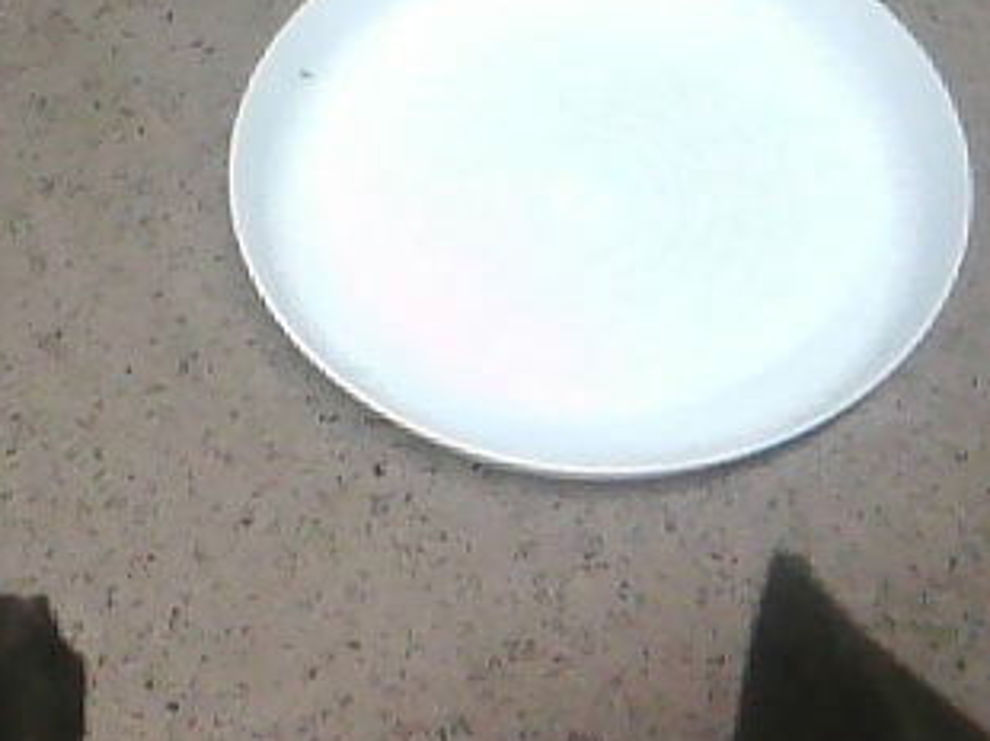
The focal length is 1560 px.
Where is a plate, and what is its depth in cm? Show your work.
Pixel: (601, 186)
Edge pixels: (231, 188), (969, 188)
Apparent span = 969 - 231 = 738 px
Physical span: about 18.1 cm
Depth = focal length * physical span / apparent span = 1560 * 18.1 / 738 = 38.3 cm
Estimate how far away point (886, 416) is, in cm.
37.0
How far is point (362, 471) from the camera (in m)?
0.37
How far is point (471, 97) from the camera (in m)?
0.42
